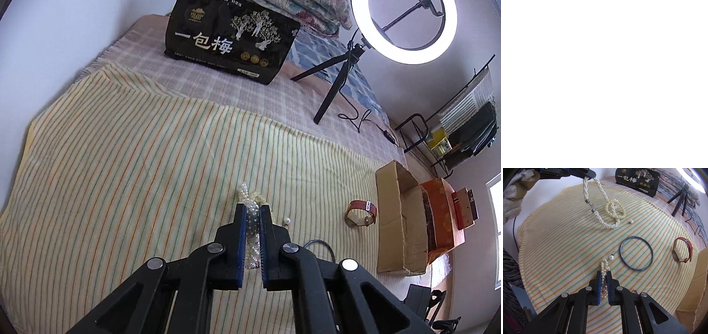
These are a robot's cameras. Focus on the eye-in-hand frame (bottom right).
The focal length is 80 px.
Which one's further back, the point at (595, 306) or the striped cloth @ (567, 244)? The striped cloth @ (567, 244)
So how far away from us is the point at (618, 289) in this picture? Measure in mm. 71 mm
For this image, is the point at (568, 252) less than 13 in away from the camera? Yep
